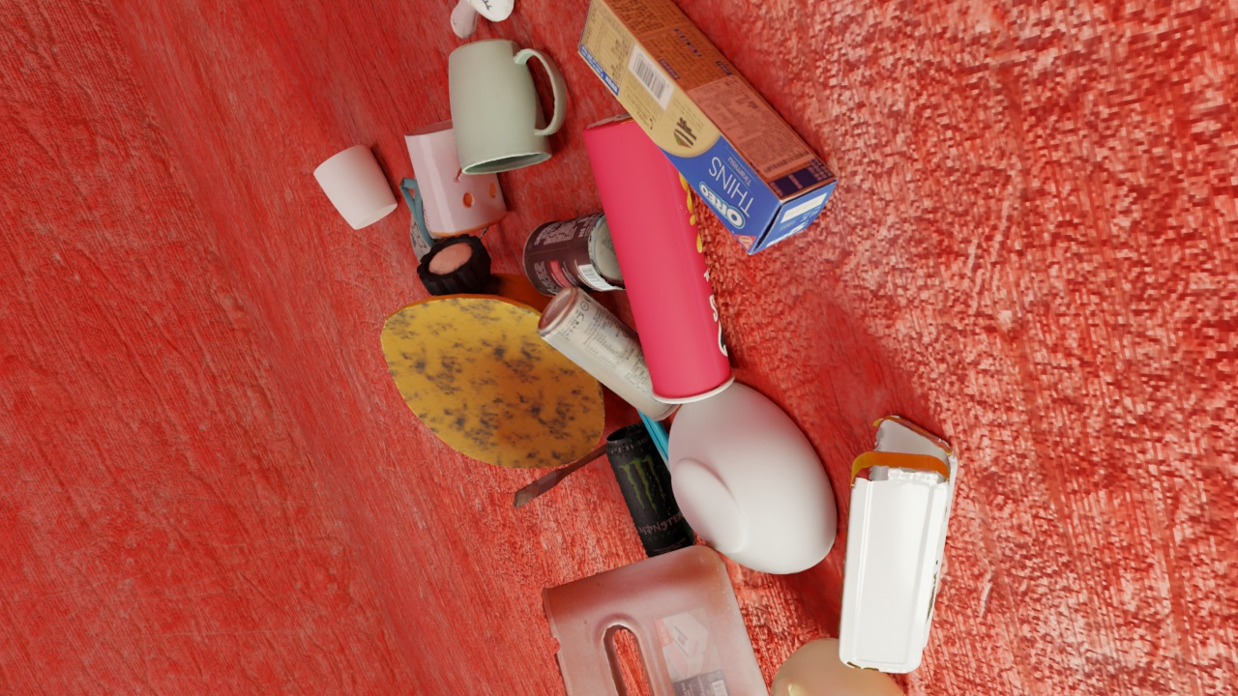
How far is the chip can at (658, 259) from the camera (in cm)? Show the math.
Opposite edges: (623, 115), (702, 399)
Physical size across the line of sight ≈ 22.9 cm
Size in pixels = √((702 − 623)² + (399 − 115)²) = 295 px
Focal length ≈ 890 px
Distance from the camera = focal length × physical size / size in pixels = 890 × 22.9 / 295 = 69.1 cm
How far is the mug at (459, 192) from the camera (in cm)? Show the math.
Opposite edges: (442, 121), (470, 233)
Physical size across the line of sight ≈ 11.9 cm
Size in pixels = √((470 − 442)² + (233 − 121)²) = 115 px
Distance from the camera = focal length × physical size / size in pixels = 890 × 11.9 / 115 = 92.1 cm
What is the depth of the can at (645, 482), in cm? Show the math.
Opposite edges: (623, 427), (672, 550)
Physical size across the line of sight ≈ 13.3 cm
Size in pixels = √((672 − 623)² + (550 − 427)²) = 132 px
Distance from the camera = focal length × physical size / size in pixels = 890 × 13.3 / 132 = 89.7 cm
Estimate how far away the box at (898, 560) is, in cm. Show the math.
Opposite edges: (911, 422), (874, 669)
Physical size across the line of sight ≈ 17.7 cm
Size in pixels = √((911 − 874)² + (669 − 422)²) = 250 px
Distance from the camera = focal length × physical size / size in pixels = 890 × 17.7 / 250 = 63.0 cm
